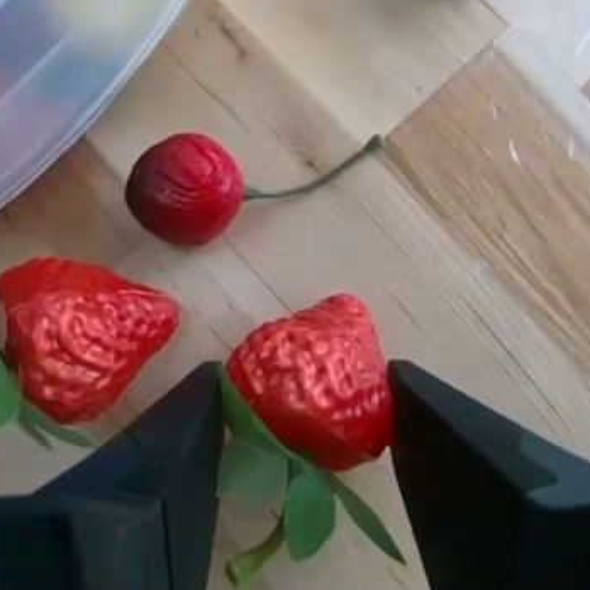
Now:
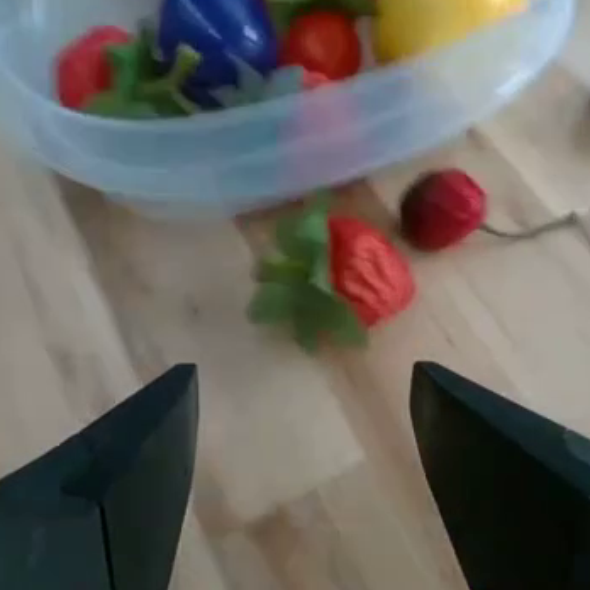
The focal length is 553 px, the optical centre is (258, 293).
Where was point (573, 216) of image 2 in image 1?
[375, 139]
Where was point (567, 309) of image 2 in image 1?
[379, 275]
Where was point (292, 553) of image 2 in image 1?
out of view
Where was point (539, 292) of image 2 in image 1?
[343, 260]
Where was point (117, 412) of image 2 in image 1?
on the gripper
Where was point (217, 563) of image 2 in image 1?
out of view
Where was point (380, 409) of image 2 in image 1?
hidden
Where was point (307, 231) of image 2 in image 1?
out of view
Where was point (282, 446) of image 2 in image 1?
hidden
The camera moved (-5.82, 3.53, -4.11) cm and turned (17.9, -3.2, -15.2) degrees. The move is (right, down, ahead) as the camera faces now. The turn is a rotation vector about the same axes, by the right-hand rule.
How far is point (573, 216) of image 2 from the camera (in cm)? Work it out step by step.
Match in image 1: (375, 139)
Lens distortion: small
With the camera's turn undone = (375, 139) rotated by (-17.9, 3.2, 15.2) degrees = (417, 352)
Shift in x = 417 − 573 = -156 px
Pixels from centre = 417 − 258 = 159 px
Depth = (focal length × move right − pixels from centre × move ahead) / shift = (553 × (-5.82) − 159 × (-4.11)) / (-156) = (-3218.46 − (-653.49)) / (-156) = -2564.97 / (-156) = 16.4 cm
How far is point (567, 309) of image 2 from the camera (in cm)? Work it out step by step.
Match in image 1: (379, 275)
Lens distortion: small
With the camera's turn undone = (379, 275) rotated by (-17.9, 3.2, 15.2) degrees = (395, 491)
Shift in y = 491 − 309 = 182 px
Pixels from centre = 491 − 293 = 198 px
Depth = (focal length × move down − pixels from centre × move ahead) / shift = (553 × 3.53 − 198 × (-4.11)) / 182 = (1952.09 − (-813.78)) / 182 = 2765.87 / 182 = 15.2 cm
